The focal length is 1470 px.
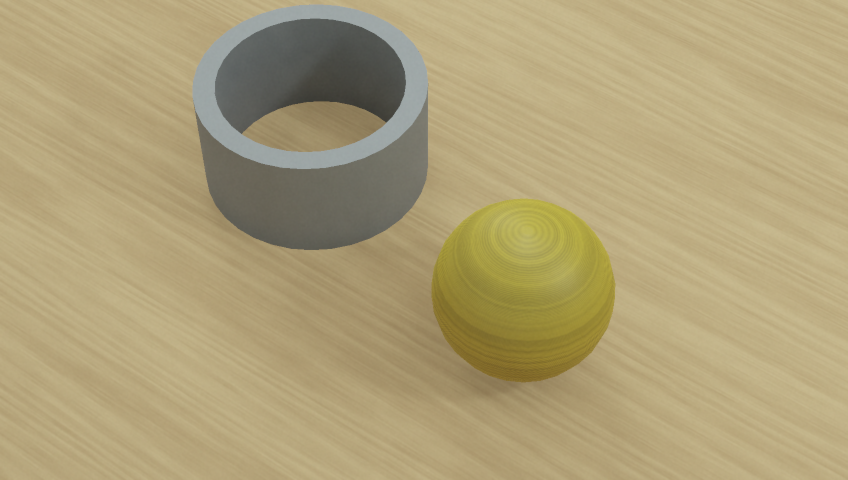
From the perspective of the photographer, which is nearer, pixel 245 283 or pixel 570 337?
pixel 570 337

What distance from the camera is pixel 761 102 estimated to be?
2.112 ft

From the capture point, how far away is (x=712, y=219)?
0.600 meters

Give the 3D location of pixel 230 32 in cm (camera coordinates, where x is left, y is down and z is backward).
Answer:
(7.9, -8.5, -60.2)

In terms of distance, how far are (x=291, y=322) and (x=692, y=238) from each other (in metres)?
0.165

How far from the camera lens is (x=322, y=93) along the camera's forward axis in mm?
641

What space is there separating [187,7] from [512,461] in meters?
0.283

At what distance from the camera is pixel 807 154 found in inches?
24.55

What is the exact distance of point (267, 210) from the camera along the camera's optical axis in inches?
22.67

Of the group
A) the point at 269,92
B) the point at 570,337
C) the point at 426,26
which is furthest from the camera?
the point at 426,26

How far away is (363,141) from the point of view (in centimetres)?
56.2

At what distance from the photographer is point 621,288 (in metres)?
0.577

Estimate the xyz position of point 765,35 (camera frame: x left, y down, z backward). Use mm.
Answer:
(-156, -94, -671)

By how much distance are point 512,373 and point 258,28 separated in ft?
0.614

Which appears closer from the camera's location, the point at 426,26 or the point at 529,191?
the point at 529,191

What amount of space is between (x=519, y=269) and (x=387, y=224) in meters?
0.105

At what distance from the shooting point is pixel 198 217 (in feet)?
1.972
